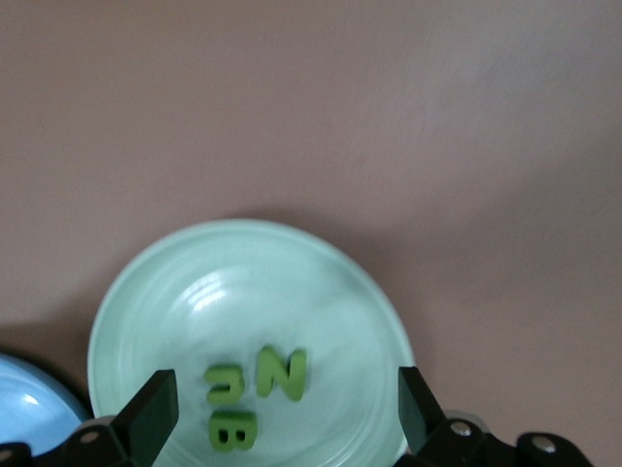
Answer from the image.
> Considering only the image, should the green plate @ (224, 294) be slid left or right to align with the gripper?
Right
> Relative to the green letter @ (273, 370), is the gripper on the left side?
No
> Would 17 cm of travel straight ahead put the fingertips further forward than the green plate @ (224, 294)?
Yes
